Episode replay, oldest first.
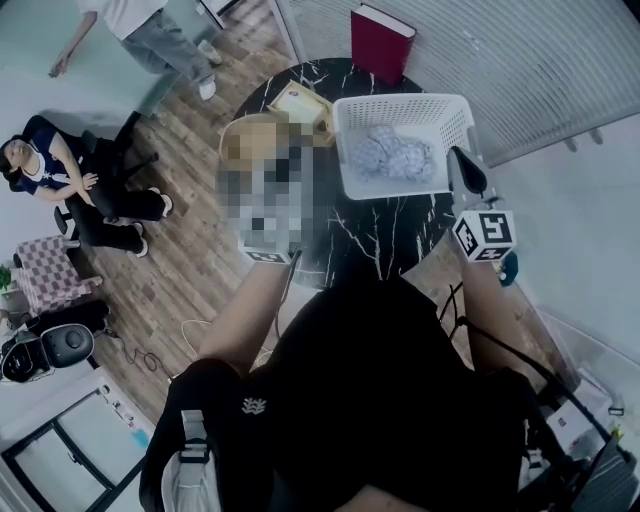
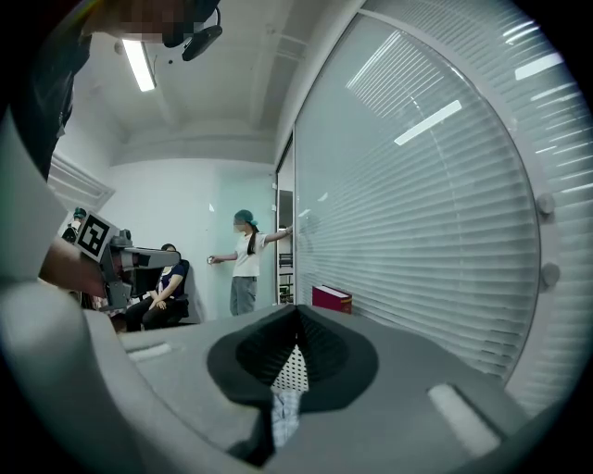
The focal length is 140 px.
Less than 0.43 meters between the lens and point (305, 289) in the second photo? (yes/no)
no

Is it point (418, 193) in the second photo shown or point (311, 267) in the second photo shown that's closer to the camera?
point (418, 193) in the second photo shown

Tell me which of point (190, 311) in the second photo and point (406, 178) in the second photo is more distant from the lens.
point (190, 311) in the second photo

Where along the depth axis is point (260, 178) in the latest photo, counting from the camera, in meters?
2.046

